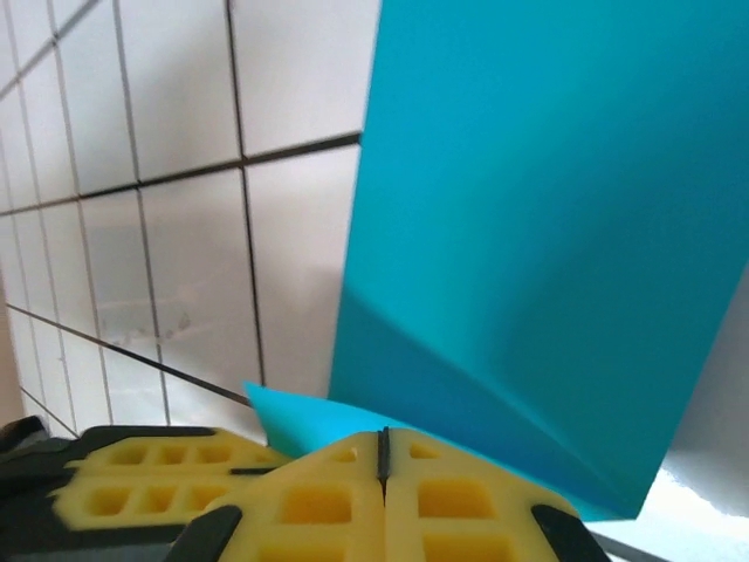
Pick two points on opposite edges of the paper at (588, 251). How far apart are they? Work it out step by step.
True size ≈ 9.5 cm
Endpoints: (358, 171), (729, 301)
Size in pixels = √((729 - 358)² + (301 - 171)²) = 393 px
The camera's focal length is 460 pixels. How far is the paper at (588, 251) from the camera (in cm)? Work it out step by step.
Depth = focal length · true size / size in pixels = 460 · 9.5 / 393 = 11.1 cm
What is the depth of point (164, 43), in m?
0.203
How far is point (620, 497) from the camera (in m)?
0.097
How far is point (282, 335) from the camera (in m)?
0.177
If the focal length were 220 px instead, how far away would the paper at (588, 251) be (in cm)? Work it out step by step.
Depth = focal length · true size / size in pixels = 220 · 9.5 / 393 = 5.3 cm
